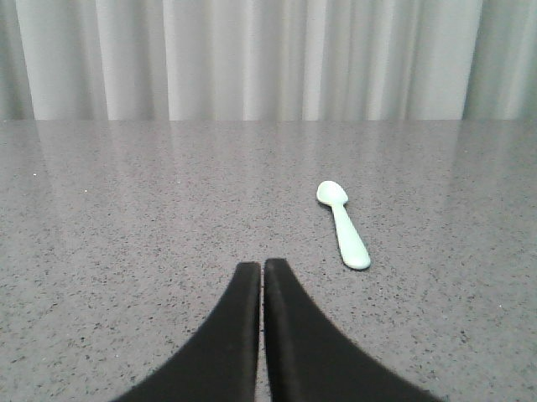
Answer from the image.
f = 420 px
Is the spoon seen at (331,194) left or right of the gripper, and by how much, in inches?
3.3 inches right, approximately.
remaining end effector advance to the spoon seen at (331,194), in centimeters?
The spoon seen at (331,194) is 30.7 centimeters ahead.
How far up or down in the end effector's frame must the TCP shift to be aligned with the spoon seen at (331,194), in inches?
Shift 4.0 inches down.
